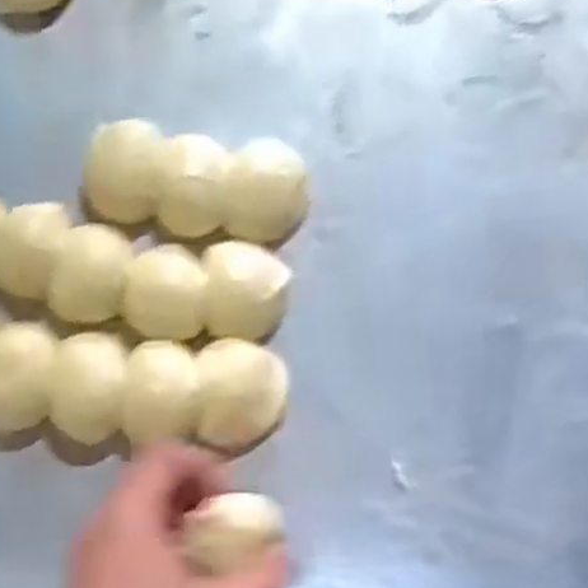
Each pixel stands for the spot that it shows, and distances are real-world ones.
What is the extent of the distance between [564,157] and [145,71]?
0.795 feet

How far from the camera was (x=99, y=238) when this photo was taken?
1.715 feet

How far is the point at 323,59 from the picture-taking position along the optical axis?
1.825ft

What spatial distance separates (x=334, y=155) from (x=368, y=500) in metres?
0.191

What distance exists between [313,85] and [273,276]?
0.119 meters

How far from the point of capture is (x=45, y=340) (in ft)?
1.685

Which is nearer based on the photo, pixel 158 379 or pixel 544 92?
pixel 158 379

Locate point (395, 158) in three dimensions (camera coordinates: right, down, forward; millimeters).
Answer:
(56, -76, 544)

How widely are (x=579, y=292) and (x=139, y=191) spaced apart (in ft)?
0.805

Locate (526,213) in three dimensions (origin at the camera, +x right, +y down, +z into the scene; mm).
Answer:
(127, -44, 543)

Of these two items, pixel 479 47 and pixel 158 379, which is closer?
pixel 158 379

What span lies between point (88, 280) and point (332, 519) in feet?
0.606

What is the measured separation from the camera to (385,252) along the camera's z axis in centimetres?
53.7

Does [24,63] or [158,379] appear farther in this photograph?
[24,63]

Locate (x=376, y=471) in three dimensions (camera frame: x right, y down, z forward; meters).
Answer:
(0.043, 0.095, 0.518)

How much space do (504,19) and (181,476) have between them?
1.072 feet

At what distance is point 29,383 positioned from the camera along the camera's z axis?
19.69 inches

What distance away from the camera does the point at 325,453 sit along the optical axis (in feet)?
1.704

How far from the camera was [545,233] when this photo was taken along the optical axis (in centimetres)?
54.1

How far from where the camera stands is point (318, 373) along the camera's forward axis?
20.77 inches

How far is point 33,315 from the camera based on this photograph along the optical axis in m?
0.526
